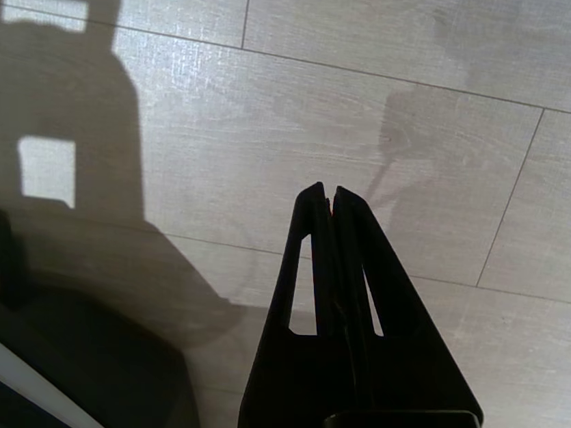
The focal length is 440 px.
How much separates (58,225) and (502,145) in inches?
17.86

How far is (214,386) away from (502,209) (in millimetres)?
381

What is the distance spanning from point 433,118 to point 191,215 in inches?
10.03

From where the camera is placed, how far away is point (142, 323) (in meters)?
0.503

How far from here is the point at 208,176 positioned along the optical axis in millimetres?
438

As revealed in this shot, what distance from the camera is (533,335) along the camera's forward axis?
480 millimetres

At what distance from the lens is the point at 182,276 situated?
0.480m

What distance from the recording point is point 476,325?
480 mm

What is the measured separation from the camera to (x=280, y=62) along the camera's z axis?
1.301 feet

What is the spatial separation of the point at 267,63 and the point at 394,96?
0.391ft

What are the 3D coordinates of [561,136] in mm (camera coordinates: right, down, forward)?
(259, -73, 404)

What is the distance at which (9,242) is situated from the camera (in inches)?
18.15

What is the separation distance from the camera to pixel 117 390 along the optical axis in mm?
418

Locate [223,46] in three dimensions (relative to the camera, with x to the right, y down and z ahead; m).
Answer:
(-0.055, -0.149, 0.395)

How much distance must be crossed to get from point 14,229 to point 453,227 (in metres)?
0.458

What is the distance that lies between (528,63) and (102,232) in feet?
1.454

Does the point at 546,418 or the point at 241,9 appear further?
the point at 546,418

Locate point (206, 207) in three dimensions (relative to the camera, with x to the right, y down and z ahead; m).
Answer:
(-0.080, -0.007, 0.450)

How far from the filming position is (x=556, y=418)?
514 mm
